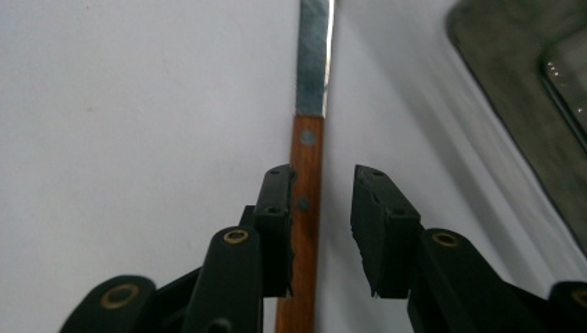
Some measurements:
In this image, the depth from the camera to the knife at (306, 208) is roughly 12.1 cm.
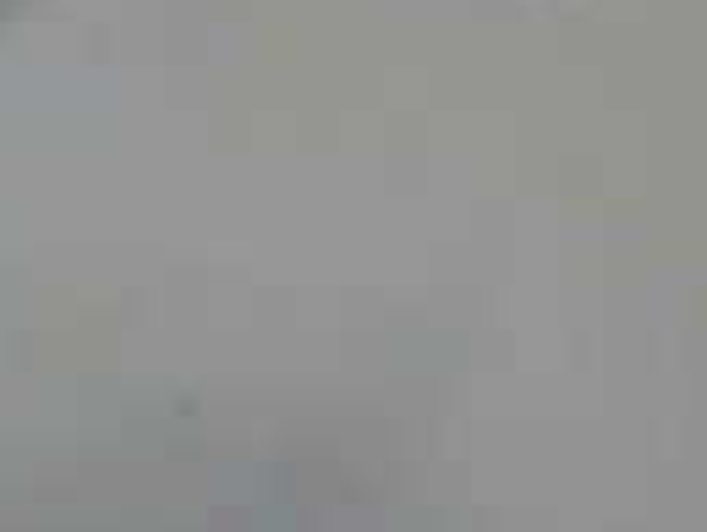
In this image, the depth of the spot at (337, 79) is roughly 19.3 cm.
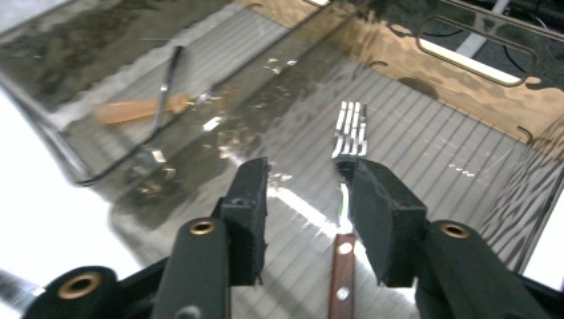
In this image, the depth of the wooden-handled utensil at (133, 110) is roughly 25.5 cm.
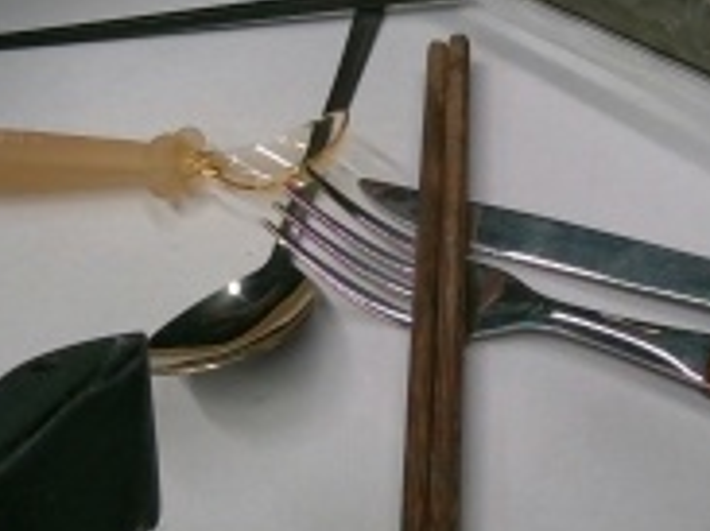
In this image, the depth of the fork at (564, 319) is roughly 17.8 cm.
